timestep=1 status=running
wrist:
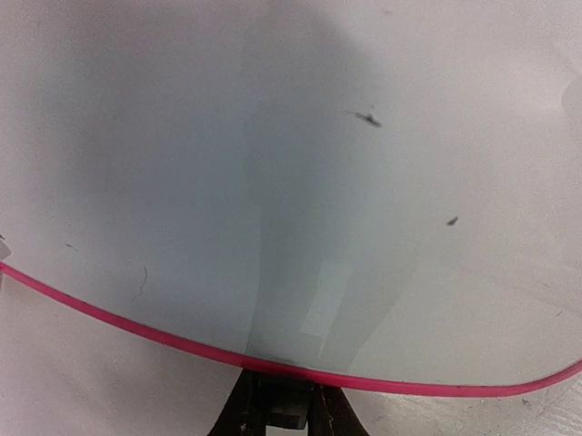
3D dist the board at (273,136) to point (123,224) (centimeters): 6.3
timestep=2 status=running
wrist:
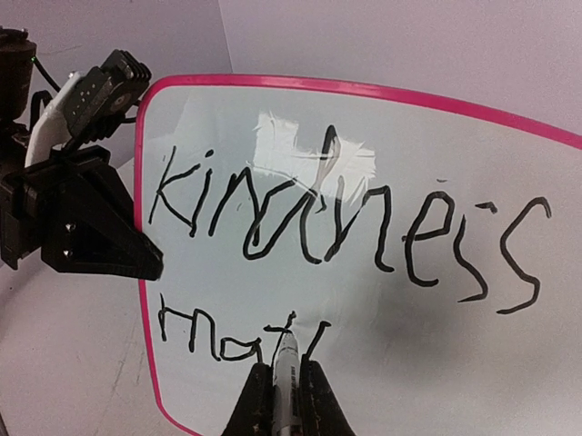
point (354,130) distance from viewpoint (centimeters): 12.7
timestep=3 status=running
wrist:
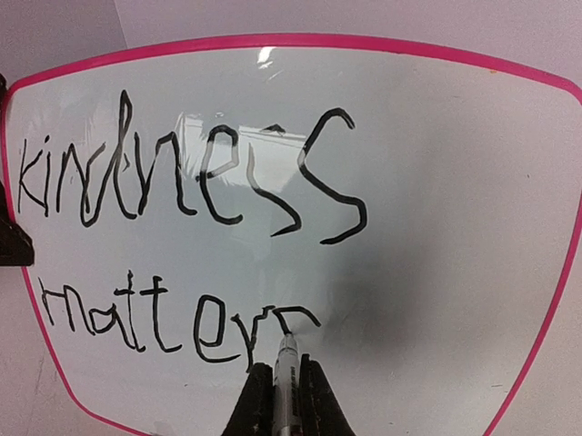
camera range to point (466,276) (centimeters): 13.1
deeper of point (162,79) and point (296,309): point (296,309)
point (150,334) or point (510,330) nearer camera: point (510,330)
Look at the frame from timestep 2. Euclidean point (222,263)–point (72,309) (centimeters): 32.8
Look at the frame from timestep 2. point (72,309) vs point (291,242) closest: point (291,242)
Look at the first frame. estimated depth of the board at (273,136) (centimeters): 9.2
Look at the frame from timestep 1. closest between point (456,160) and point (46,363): point (456,160)
